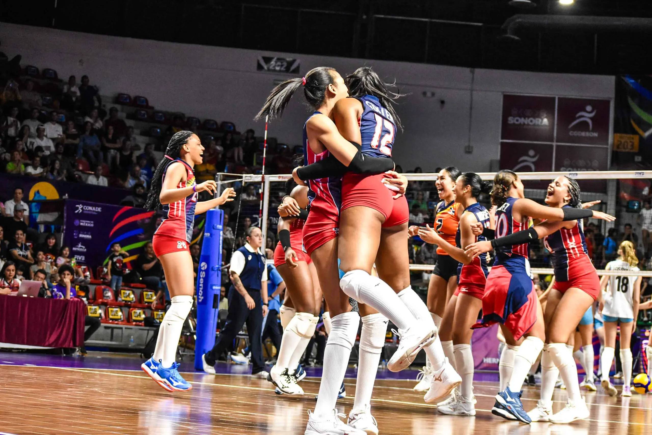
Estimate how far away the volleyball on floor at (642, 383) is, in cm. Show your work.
Endpoints: (642, 373), (642, 393)
Real span: about 31.0 cm
Span in the image = 393 - 373 = 20 px
Focal length: about 700 px
Depth = focal length * real span / span in the image = 700 * 31.0 / 20 = 1085.0 cm
